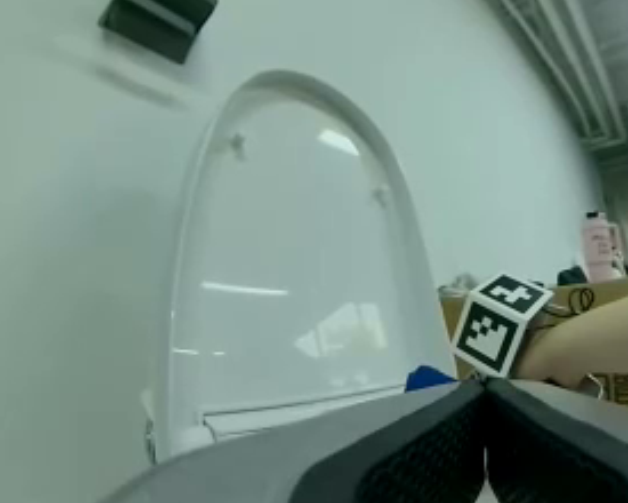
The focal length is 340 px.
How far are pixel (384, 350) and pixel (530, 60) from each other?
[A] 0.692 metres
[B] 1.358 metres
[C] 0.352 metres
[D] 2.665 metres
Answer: [D] 2.665 metres
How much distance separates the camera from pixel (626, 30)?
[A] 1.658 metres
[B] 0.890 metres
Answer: [A] 1.658 metres
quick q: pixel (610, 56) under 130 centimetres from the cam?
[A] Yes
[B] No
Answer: [B] No
